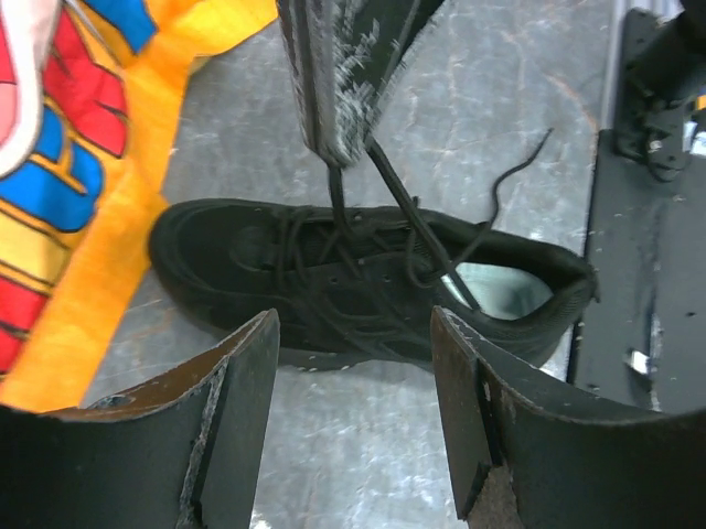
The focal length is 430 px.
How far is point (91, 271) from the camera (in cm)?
28.3
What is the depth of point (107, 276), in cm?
29.2
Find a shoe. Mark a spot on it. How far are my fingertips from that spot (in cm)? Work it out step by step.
Where the fingertips would meet: pixel (354, 320), depth ≈ 14.9 cm
Shoe: pixel (354, 302), depth ≈ 24.4 cm
Ahead = object depth - fingertip depth = 24.4 - 14.9 = 9.5 cm
Right of the fingertips ≈ -0.1 cm
Down from the fingertips ≈ 0.2 cm
Straight-line distance = sqrt(ahead^2 + right^2 + down^2) = sqrt(9.5^2 + (-0.1)^2 + 0.2^2) = 9.5 cm
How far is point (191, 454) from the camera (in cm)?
7.3
